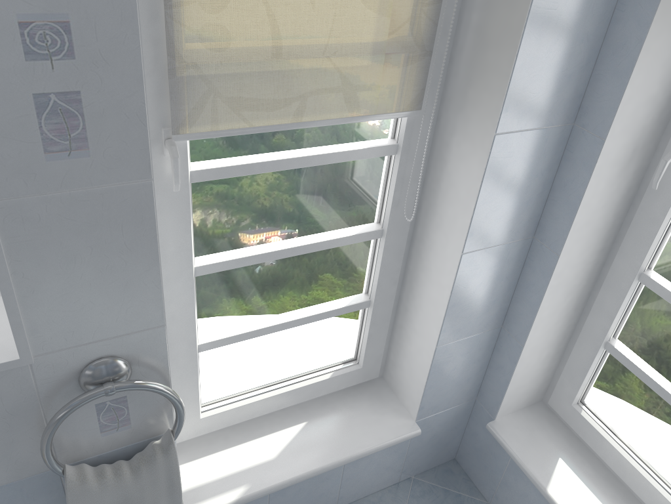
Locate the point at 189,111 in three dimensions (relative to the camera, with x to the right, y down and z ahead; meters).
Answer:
(-0.29, -0.27, 1.13)

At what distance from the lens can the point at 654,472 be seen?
1656 millimetres

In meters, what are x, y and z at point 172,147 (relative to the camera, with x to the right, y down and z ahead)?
(-0.32, -0.20, 1.14)

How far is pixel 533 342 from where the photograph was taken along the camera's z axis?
1.75 m

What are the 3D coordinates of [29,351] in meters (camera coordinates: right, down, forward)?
(-0.56, 0.18, 1.06)

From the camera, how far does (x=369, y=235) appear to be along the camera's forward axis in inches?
62.8

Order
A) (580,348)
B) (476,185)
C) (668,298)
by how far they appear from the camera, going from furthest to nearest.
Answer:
1. (580,348)
2. (668,298)
3. (476,185)

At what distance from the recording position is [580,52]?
130 cm

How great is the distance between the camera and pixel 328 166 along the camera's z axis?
4.62 ft

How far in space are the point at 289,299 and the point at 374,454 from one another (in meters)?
0.65

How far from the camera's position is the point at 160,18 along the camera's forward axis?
1032 millimetres

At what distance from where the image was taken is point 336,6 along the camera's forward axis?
115 centimetres

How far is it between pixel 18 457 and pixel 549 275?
1.35 metres

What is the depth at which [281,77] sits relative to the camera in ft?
3.89

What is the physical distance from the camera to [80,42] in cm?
82

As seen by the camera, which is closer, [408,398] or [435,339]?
[435,339]

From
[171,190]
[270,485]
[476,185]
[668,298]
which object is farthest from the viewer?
[270,485]

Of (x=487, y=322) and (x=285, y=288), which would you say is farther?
(x=487, y=322)

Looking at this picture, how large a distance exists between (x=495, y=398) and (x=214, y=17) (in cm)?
144

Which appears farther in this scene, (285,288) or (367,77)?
(285,288)

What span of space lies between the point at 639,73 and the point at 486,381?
3.47 ft

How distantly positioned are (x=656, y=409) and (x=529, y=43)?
1.07 meters

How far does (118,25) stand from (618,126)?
1097mm
